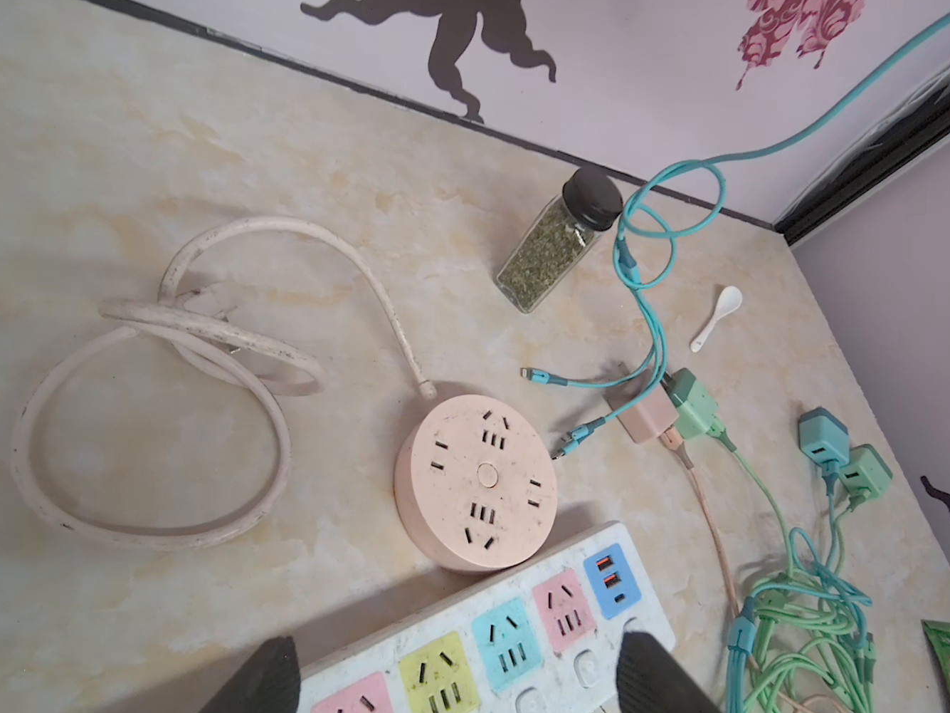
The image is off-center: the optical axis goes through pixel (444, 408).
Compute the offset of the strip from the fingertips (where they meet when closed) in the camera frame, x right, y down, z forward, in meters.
(0.041, 0.099, 0.149)
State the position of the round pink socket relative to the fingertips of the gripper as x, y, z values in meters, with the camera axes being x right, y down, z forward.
(0.014, -0.001, 0.190)
